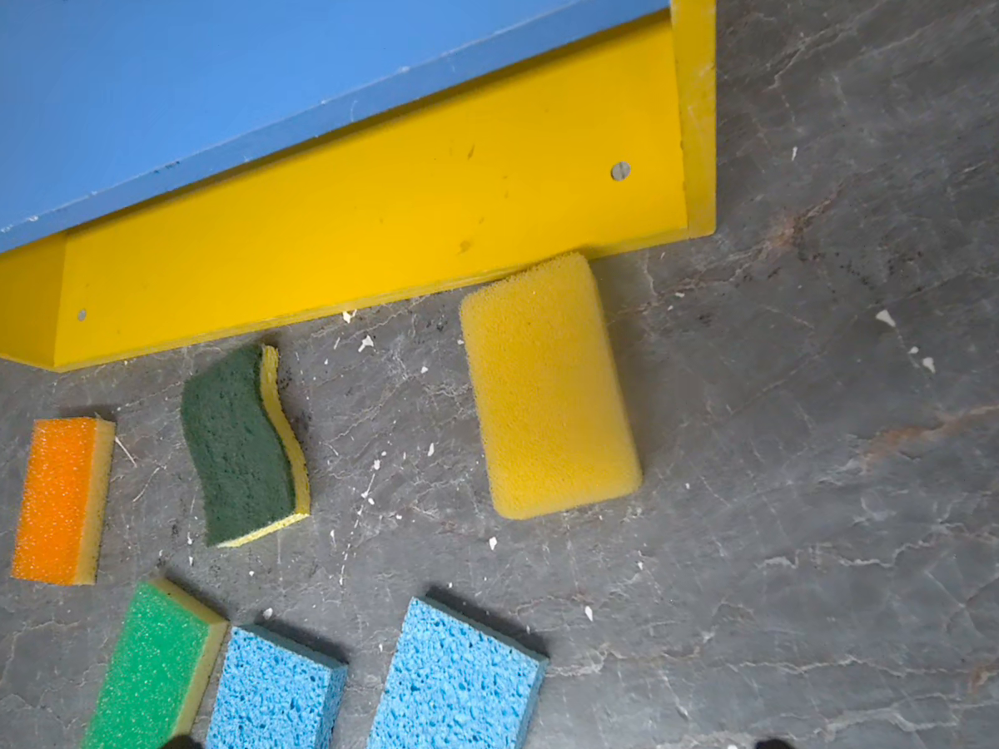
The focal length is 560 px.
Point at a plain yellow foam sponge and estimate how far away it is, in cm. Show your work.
Pixel: (550, 406)
Edge pixels: (516, 274), (572, 507)
Size in pixels = sqrt((572 - 516)^2 + (507 - 274)^2) = 240 px
Real size: about 11.3 cm
Distance from the camera = focal length * real size / size in pixels = 560 * 11.3 / 240 = 26.4 cm
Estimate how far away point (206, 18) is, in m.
0.22
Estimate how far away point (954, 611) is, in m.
0.22
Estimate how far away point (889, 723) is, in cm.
22.2
